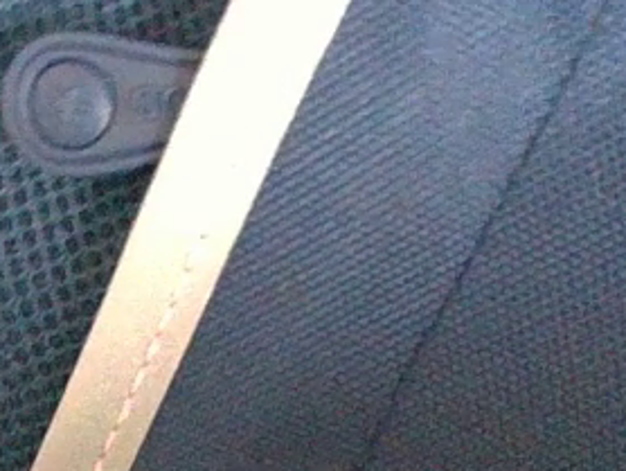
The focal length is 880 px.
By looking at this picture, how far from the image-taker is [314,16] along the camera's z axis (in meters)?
0.079

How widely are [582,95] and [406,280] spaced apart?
0.074 ft

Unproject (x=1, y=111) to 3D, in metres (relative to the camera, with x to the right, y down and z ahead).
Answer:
(-0.029, -0.011, 0.082)

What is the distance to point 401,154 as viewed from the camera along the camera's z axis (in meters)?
0.080

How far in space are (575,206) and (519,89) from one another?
1.2cm

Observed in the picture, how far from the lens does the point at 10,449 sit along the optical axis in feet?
0.289

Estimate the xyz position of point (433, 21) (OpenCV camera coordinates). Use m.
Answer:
(0.011, -0.019, 0.078)

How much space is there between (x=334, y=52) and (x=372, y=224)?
1.6 cm

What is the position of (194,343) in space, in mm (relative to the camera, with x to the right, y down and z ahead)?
(-11, 10, 84)

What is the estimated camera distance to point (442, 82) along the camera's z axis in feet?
0.258

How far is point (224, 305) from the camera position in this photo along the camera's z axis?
0.273 feet

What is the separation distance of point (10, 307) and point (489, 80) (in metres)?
0.050

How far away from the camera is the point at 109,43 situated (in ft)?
0.261

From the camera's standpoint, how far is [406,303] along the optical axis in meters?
0.081

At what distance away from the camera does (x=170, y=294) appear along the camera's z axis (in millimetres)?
83

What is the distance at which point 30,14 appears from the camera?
0.269ft

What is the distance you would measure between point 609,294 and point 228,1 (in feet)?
0.142

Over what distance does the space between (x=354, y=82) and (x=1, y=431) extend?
0.049m
